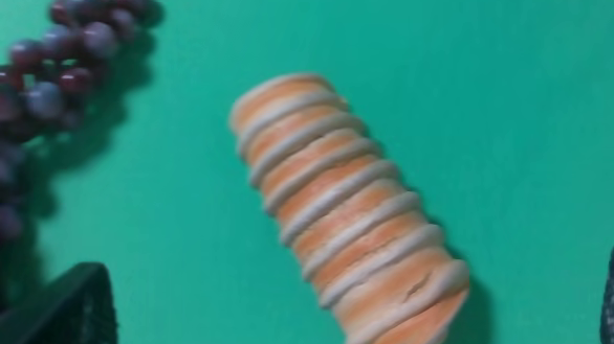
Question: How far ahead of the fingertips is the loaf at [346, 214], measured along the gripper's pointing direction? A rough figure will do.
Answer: around 14 cm

